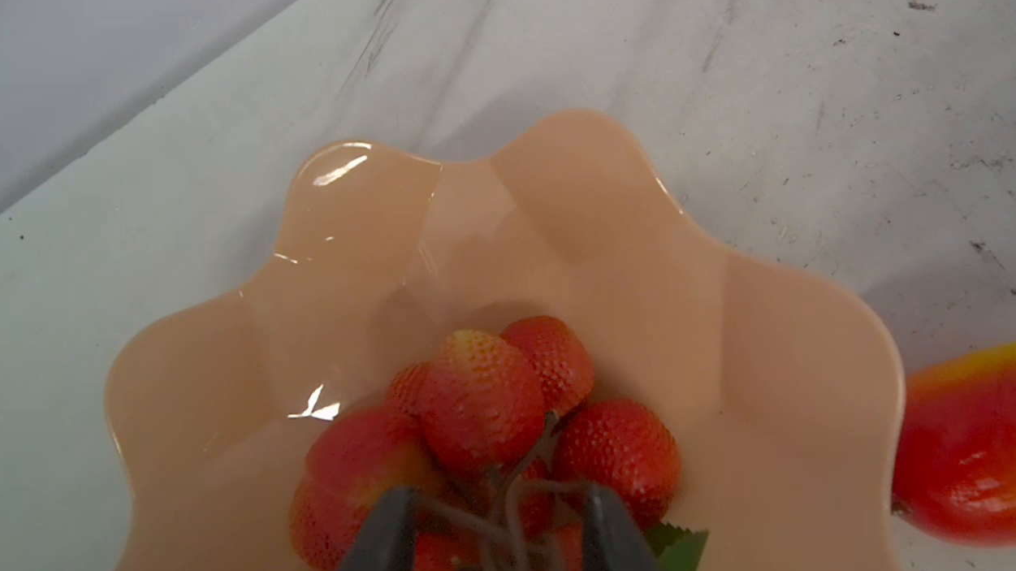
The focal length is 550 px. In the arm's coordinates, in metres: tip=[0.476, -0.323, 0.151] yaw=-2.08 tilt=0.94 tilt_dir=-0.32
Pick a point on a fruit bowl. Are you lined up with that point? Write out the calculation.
Fruit bowl: pixel (416, 246)
Where the gripper would land if it went straight down: (581, 508)
Offset right in the picture ≈ -0.054 m
Offset up in the picture ≈ 0.087 m
Picture right, in the arm's axes = (cos(yaw), sin(yaw)) = (cos(-2.08), sin(-2.08)) = (-0.487, -0.873)
Picture up, in the arm's axes = (-sin(yaw), cos(yaw)) = (0.873, -0.487)
Move = offset right × picture right + offset up × picture up = -0.054 × (-0.487, -0.873) + 0.087 × (0.873, -0.487) = (0.102, 0.005) m
New position = tip + move = (0.476, -0.323) + (0.102, 0.005) = (0.578, -0.318) m
Distance to move = √(0.102² + 0.005²) = 0.102 m
Lined up (within 0.02 m)? 0.102 ≥ 0.02, so no
